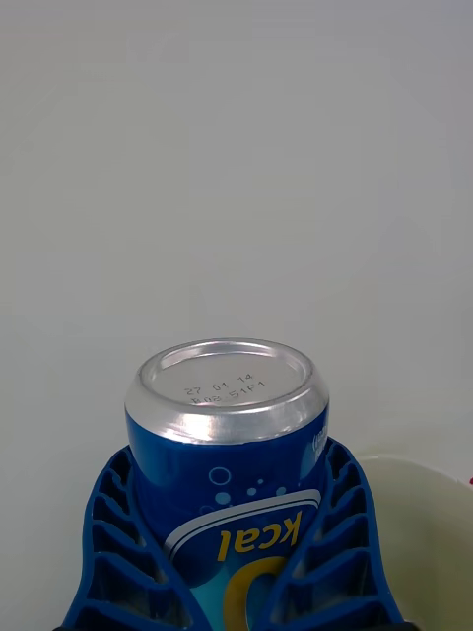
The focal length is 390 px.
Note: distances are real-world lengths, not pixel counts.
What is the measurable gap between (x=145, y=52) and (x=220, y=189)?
132 millimetres

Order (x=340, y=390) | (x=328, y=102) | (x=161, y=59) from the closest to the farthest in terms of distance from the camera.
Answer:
(x=161, y=59) → (x=328, y=102) → (x=340, y=390)

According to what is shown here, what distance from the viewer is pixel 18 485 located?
0.30 metres

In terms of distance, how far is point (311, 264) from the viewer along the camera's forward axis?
0.38m

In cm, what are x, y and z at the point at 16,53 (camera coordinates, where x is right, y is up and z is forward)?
(-17.7, 21.3, 31.0)

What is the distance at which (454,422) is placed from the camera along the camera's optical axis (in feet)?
1.67

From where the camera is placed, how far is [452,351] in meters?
0.49

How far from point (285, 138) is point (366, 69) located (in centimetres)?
12.1

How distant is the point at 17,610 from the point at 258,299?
0.32m

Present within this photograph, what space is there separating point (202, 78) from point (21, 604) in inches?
18.29

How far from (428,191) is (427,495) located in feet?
1.16

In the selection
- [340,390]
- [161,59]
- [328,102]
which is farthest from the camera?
[340,390]

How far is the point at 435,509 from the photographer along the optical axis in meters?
0.45

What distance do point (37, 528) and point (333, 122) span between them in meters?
0.45

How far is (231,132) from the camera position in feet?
1.14

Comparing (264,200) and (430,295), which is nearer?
(264,200)

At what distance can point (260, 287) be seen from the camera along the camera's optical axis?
0.37 meters

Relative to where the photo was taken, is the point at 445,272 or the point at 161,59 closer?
the point at 161,59

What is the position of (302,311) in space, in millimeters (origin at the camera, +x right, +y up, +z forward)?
(66, 6, 385)

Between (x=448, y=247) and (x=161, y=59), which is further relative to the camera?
(x=448, y=247)

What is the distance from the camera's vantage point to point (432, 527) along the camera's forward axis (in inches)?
17.98

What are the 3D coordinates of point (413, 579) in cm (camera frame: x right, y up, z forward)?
(21.0, -30.9, 45.3)

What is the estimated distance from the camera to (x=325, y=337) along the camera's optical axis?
1.314 feet
